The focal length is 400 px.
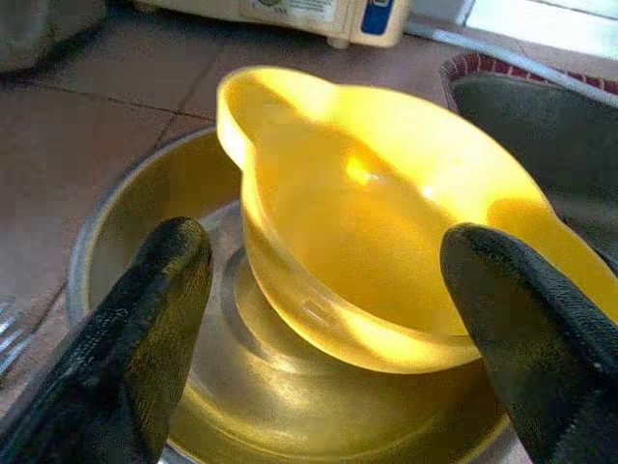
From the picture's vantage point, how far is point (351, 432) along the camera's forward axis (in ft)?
0.423

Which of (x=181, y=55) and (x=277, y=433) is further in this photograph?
(x=181, y=55)

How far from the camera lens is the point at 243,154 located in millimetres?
120

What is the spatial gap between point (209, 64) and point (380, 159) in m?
0.154

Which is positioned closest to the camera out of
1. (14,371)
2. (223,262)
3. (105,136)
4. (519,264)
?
(519,264)

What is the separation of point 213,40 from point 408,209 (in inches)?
8.06

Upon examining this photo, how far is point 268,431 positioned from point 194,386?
29 millimetres

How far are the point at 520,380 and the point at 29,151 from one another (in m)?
0.219

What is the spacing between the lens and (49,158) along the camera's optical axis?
0.605ft

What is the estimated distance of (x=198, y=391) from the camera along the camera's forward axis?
12.8 cm

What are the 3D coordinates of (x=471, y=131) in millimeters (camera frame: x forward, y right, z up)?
(164, 68, 44)

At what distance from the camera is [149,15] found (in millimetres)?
289

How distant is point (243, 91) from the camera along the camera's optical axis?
14.2 cm

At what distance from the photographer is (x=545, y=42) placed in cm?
42.5

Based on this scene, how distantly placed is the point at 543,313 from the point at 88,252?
0.155m

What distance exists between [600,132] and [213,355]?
1.473 ft

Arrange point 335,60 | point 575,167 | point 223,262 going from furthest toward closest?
point 575,167 → point 335,60 → point 223,262

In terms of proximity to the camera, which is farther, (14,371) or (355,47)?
(355,47)

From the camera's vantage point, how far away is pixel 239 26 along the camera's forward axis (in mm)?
305

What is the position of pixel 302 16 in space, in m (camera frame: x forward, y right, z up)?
(0.271, -0.007, 0.154)

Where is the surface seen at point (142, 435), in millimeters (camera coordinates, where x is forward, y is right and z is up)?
(62, -27, -32)

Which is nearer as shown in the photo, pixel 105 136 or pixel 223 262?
pixel 223 262

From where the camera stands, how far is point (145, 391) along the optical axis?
6.1 centimetres
